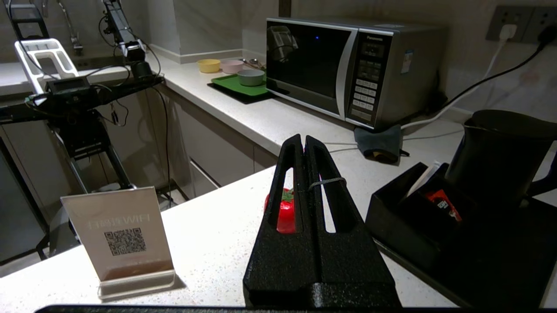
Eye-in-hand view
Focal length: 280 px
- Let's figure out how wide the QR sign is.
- 10.1 centimeters wide.
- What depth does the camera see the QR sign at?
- The QR sign sits about 36.3 centimeters away.
